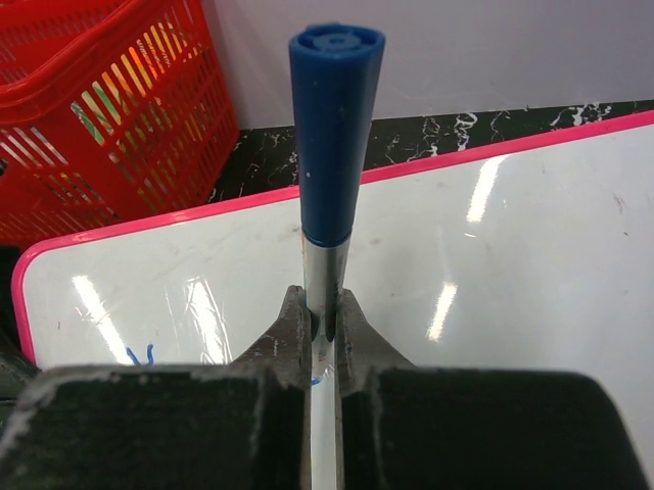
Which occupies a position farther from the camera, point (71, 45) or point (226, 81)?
point (226, 81)

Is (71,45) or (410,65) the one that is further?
(410,65)

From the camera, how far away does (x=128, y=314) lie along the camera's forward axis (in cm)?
20.6

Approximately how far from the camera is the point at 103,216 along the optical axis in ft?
1.343

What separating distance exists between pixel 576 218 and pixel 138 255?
208 millimetres

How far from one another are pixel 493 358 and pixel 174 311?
6.05 inches

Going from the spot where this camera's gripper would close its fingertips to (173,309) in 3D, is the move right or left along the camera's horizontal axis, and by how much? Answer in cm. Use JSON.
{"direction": "left", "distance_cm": 7.8}

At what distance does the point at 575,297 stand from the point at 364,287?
0.090m

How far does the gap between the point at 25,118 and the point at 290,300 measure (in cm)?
28.7

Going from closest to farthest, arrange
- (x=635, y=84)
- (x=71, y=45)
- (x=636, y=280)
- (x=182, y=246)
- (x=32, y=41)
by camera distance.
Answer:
(x=636, y=280) < (x=182, y=246) < (x=71, y=45) < (x=635, y=84) < (x=32, y=41)

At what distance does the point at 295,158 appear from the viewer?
0.557 meters

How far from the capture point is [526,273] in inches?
6.85

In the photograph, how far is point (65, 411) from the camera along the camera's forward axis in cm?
3.2

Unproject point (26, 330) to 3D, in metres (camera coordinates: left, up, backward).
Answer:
(0.165, -0.044, -0.214)

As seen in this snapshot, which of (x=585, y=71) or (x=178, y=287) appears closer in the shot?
(x=178, y=287)

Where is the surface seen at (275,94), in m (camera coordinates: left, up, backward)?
(0.081, 0.226, -0.582)

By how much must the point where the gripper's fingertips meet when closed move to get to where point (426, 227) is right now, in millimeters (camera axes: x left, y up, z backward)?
(-46, 30, -35)

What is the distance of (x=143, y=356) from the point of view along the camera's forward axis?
0.203 meters

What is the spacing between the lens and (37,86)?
0.279 m

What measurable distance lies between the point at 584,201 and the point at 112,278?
22.8 centimetres

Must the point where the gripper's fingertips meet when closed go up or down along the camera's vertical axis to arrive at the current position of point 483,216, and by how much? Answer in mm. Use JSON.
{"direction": "up", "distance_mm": 34}

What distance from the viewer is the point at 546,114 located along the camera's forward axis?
0.496 m

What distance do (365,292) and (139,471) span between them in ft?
0.534

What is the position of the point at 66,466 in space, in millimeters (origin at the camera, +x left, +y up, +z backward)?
(20, -16, -29)

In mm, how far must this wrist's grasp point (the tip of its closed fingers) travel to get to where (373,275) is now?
45

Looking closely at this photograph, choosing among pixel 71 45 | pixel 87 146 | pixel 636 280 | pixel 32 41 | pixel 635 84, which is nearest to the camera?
pixel 636 280

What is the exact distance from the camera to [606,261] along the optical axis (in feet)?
0.541
